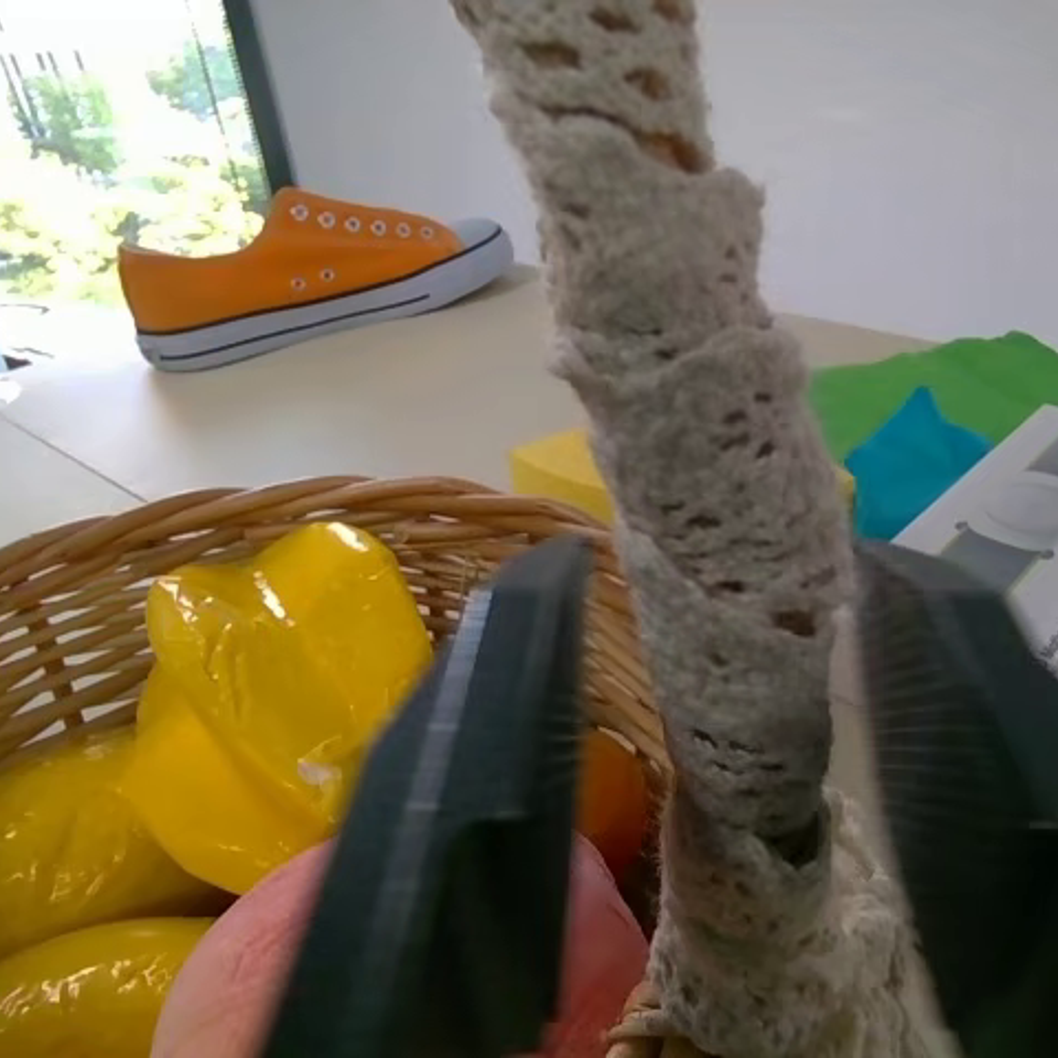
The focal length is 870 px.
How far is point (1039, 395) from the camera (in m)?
0.420
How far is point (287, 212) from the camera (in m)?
0.608
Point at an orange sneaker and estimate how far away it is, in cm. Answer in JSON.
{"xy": [329, 265], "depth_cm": 62.1}
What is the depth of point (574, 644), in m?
0.080
